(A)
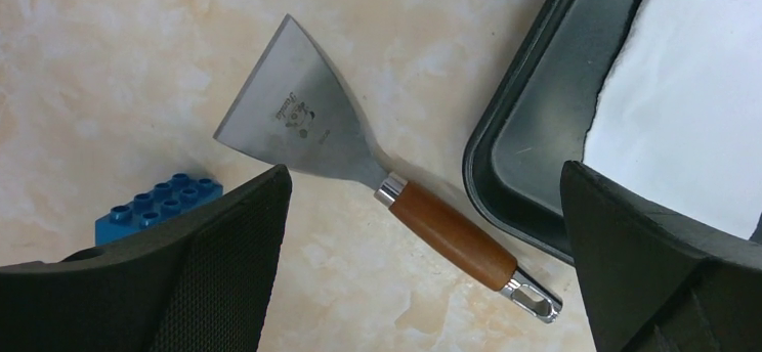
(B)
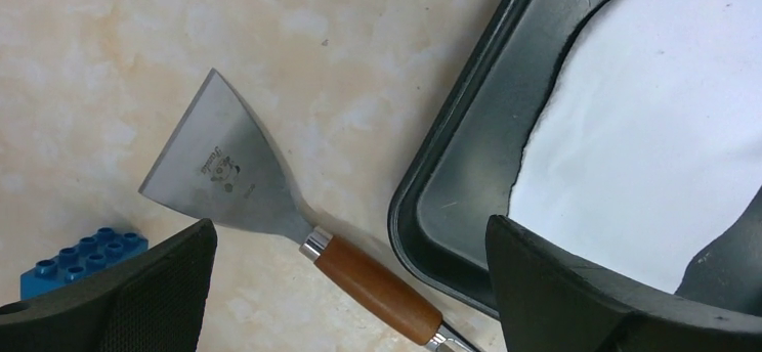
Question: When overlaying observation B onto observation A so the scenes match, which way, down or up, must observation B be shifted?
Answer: up

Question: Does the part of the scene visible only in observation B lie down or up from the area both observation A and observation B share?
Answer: up

